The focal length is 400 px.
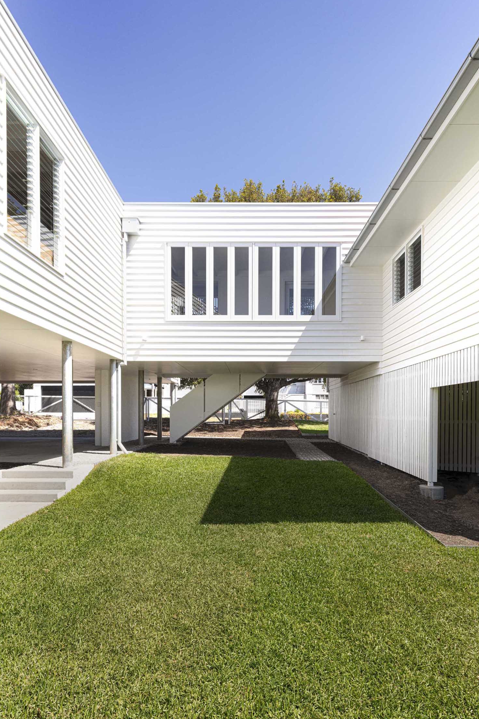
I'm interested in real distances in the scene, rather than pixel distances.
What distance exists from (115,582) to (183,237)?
8342 millimetres

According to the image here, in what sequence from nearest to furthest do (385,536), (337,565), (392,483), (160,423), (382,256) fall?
(337,565), (385,536), (392,483), (382,256), (160,423)

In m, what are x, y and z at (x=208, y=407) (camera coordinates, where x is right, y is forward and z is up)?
(-0.91, 11.78, -1.41)

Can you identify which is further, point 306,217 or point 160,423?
point 160,423

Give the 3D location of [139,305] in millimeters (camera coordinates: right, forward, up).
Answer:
(-2548, 10312, 1366)

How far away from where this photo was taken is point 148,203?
10.3 metres

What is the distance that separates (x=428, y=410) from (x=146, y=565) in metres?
5.40

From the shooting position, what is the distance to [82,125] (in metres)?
7.77

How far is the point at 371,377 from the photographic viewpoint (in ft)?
35.9

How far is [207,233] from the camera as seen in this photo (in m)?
10.3

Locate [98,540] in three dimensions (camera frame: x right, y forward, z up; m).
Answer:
(-1.69, 4.84, -2.17)

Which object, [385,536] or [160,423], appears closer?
[385,536]

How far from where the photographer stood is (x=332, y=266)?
10364 mm

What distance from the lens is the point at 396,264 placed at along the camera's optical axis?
9.36 metres

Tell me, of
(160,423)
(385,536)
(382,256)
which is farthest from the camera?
(160,423)

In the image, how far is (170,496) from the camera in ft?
21.4

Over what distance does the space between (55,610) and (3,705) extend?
0.99 m

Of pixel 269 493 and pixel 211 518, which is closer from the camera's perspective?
pixel 211 518

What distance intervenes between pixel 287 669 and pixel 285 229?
30.7 ft

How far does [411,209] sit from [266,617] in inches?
265

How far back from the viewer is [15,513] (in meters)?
5.59

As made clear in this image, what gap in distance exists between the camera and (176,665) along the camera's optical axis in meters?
2.66

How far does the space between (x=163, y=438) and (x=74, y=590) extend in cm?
1134
